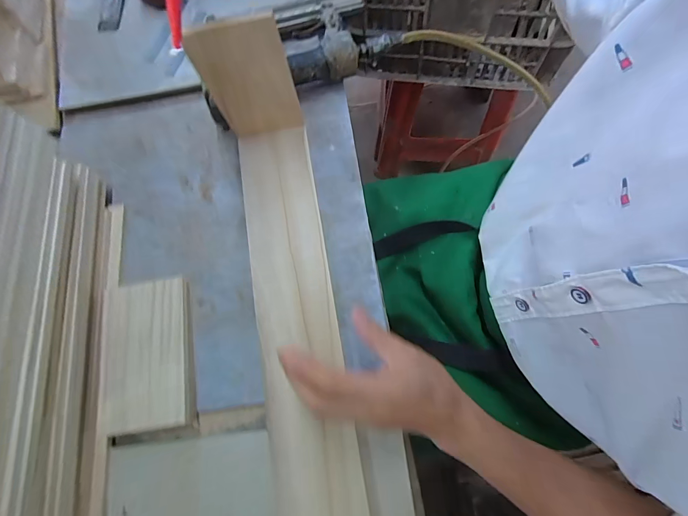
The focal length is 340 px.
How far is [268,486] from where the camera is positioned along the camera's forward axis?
339 mm

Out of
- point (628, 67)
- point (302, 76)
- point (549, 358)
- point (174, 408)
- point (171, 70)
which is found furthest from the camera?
point (171, 70)

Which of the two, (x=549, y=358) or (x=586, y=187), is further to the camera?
(x=549, y=358)

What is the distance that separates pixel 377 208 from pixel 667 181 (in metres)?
0.310

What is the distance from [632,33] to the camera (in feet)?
0.649

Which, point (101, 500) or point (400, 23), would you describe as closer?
point (101, 500)

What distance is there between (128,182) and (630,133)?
0.515m

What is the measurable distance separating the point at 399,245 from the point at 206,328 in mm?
257

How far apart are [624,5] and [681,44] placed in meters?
0.050

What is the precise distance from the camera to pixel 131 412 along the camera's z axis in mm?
328

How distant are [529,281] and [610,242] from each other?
0.081 metres

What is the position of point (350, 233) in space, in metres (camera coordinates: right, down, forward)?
(0.007, -0.029, 0.404)

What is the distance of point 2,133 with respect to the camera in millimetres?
304

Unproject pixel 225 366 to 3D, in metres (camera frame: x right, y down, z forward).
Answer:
(-0.132, 0.120, 0.377)

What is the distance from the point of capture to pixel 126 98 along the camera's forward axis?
0.478 metres

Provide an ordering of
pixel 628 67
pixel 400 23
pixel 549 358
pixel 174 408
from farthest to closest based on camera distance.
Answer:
pixel 400 23
pixel 174 408
pixel 549 358
pixel 628 67

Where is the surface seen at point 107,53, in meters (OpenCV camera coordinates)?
(-0.343, -0.297, 0.494)

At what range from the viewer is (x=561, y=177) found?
0.252 meters

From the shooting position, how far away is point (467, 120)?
3.864 feet

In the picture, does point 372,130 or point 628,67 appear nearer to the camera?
point 628,67

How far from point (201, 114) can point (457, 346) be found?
1.460 feet

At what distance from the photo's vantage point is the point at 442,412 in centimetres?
26.3

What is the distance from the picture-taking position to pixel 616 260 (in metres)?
0.194
